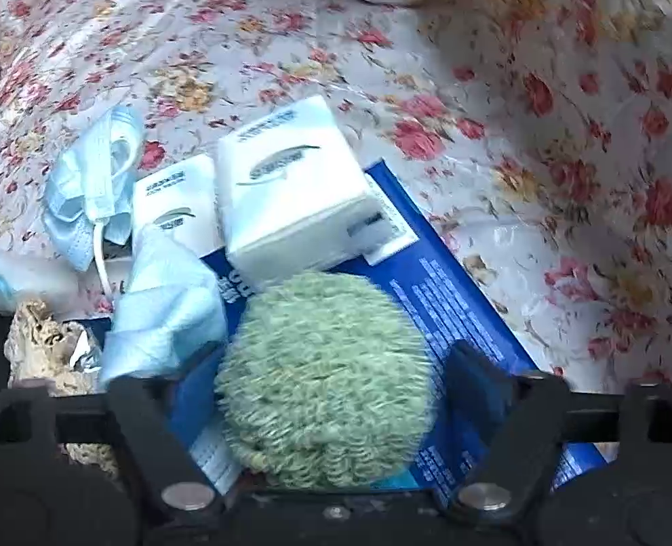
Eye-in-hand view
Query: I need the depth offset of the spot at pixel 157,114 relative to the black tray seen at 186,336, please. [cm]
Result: I can't find the black tray in this picture.
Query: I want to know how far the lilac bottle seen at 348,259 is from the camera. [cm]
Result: I'd need a view that shows the lilac bottle, and this one doesn't.
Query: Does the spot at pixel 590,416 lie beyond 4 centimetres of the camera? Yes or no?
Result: Yes.
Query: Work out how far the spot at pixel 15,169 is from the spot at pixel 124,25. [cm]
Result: About 17.9 centimetres.
